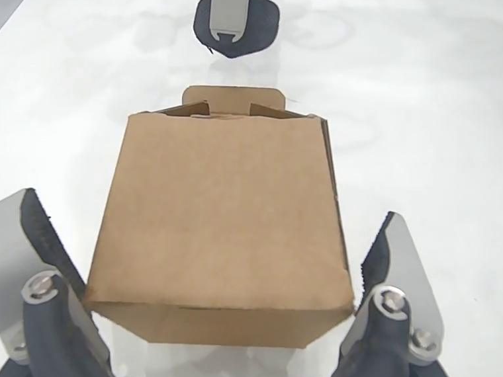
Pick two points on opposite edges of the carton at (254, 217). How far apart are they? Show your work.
True size ≈ 7.9 cm
Opposite edges: (105, 211), (341, 221)
Size in the image = sqrt((341 - 105)^2 + (221 - 211)^2) = 236 px
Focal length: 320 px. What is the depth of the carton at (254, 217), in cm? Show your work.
Distance = focal length * true size / size in the image = 320 * 7.9 / 236 = 10.7 cm
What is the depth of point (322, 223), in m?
0.103
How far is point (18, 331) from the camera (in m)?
0.081
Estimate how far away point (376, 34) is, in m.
0.296
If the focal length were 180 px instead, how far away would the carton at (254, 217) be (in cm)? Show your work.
Distance = focal length * true size / size in the image = 180 * 7.9 / 236 = 6.0 cm
